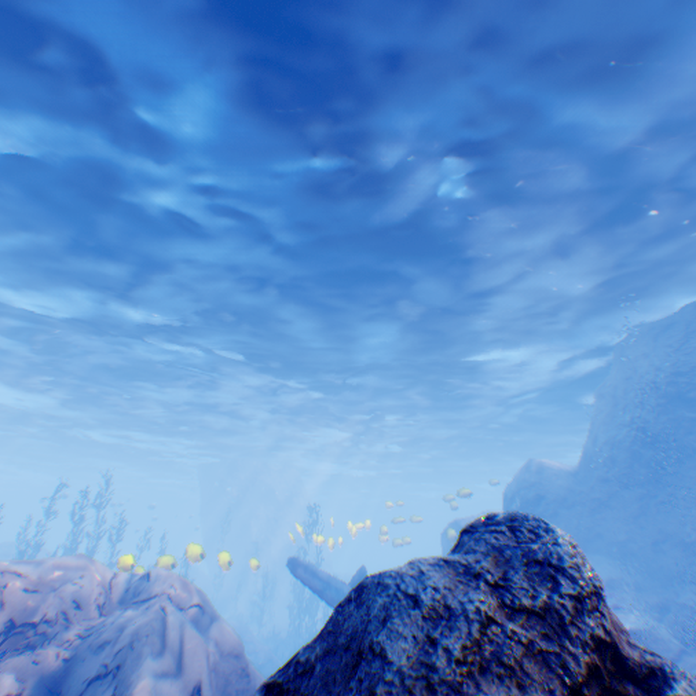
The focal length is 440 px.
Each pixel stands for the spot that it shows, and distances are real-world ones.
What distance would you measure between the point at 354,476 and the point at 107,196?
46791 mm

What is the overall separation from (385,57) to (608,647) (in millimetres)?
8881

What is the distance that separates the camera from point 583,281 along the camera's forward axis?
14.4m

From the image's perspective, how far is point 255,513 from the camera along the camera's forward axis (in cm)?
4177

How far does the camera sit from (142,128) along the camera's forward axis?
30.8 ft

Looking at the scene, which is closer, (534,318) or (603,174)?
(603,174)

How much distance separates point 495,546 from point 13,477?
79.8m

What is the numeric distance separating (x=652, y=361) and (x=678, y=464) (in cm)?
354

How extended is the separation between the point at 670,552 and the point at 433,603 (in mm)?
17240

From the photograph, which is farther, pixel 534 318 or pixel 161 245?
pixel 534 318

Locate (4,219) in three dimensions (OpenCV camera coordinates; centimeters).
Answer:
(-971, -366, 1224)

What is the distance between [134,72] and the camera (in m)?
8.22

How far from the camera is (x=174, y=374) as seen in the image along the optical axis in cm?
2330

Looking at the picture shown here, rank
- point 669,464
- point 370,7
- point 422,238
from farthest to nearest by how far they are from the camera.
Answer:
point 669,464 > point 422,238 > point 370,7

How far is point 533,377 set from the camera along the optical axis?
22.3 metres

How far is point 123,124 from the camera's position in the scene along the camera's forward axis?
9.29m

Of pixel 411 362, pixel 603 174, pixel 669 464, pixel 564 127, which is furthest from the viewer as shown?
pixel 411 362

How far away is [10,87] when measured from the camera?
337 inches

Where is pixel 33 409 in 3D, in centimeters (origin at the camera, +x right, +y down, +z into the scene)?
(-2149, 411, 3014)

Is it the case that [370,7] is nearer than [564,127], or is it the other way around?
[370,7]

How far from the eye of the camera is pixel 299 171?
10.4m

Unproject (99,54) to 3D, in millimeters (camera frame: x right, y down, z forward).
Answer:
(-4616, -5471, 7922)

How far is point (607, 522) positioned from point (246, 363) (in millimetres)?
16266
